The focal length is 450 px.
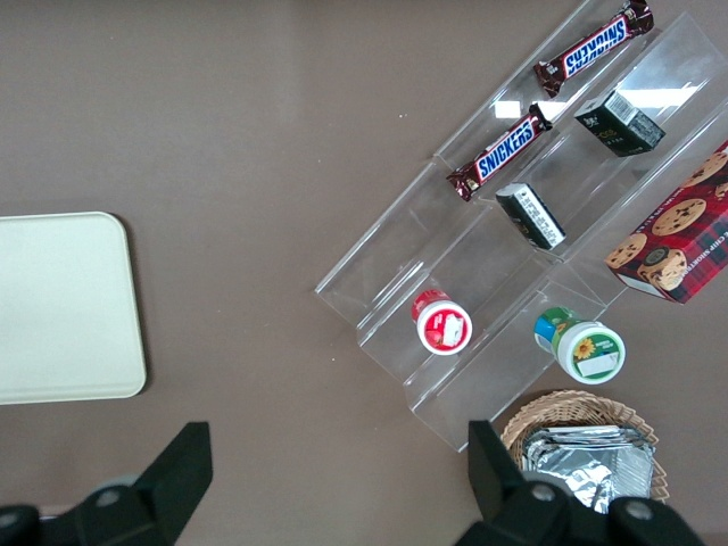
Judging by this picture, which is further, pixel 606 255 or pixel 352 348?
pixel 352 348

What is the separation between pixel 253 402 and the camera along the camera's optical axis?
626mm

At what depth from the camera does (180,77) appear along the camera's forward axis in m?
0.560

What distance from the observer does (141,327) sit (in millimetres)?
610

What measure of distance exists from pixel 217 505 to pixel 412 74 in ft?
2.126

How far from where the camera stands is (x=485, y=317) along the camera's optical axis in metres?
0.600

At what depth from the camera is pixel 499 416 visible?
643 millimetres

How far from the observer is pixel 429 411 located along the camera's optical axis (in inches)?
21.73

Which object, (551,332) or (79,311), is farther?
(79,311)

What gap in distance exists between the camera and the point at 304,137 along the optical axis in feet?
1.867

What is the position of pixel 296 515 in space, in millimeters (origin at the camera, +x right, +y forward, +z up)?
(-108, 654, -355)

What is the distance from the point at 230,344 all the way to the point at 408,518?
35.8 cm

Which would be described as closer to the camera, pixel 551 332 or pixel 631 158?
pixel 551 332

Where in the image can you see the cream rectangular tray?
(57, 308)

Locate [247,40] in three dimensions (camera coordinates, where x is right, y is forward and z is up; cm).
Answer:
(-15.1, 55.3, 28.0)

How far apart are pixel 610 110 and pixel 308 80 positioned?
13.40 inches

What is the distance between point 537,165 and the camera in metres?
0.563

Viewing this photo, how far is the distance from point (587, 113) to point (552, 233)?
0.432ft
